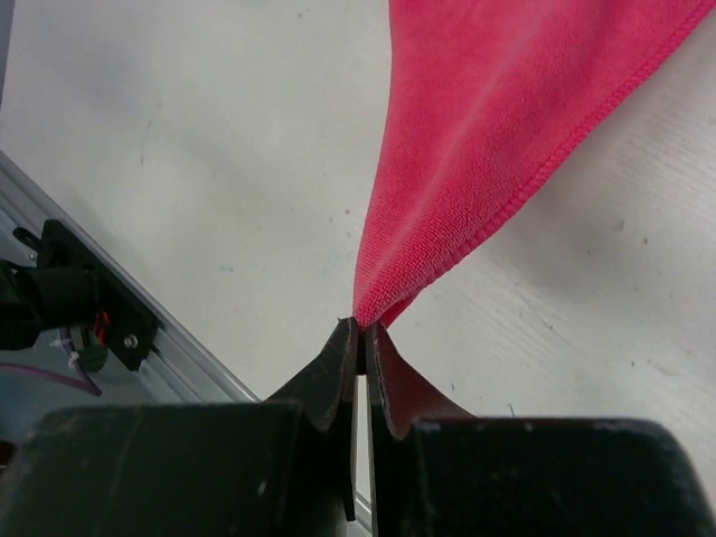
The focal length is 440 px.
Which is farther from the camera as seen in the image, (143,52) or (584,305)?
(143,52)

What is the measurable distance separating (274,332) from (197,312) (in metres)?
0.092

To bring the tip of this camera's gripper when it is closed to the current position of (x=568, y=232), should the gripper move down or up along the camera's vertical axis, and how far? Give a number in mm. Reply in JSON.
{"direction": "up", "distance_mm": 43}

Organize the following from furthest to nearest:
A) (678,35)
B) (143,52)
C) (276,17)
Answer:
1. (143,52)
2. (276,17)
3. (678,35)

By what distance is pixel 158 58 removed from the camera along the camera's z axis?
1.262 ft

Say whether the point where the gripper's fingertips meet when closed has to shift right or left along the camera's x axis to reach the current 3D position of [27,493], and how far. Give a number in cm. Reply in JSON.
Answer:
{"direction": "left", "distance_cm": 2.2}

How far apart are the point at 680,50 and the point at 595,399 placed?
0.188 m

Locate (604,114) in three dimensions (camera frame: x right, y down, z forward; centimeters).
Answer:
(11.8, -8.0, 21.6)

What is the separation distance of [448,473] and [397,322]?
0.912 feet

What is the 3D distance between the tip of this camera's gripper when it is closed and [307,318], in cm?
20.3

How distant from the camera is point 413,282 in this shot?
15.3 cm

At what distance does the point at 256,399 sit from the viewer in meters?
0.384

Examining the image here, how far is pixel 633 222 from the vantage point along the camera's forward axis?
233 millimetres

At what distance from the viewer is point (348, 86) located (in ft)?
0.989

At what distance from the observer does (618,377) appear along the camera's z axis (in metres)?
0.247

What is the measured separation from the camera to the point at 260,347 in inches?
14.75

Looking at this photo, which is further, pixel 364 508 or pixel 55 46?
pixel 55 46

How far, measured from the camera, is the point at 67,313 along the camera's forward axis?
1.392ft

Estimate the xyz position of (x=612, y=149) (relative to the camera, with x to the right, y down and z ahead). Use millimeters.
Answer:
(131, -67, 233)

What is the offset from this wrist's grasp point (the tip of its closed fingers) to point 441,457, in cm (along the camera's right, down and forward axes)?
(0.7, -0.5, -11.7)

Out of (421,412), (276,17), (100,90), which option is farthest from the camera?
(100,90)

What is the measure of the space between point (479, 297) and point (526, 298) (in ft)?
0.094

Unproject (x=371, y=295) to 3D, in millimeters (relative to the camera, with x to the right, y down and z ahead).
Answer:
(2, 7, 145)

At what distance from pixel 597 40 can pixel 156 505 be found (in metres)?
0.252

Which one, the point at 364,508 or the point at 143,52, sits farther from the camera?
the point at 143,52

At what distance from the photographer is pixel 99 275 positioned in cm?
45.1

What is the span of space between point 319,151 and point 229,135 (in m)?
0.089
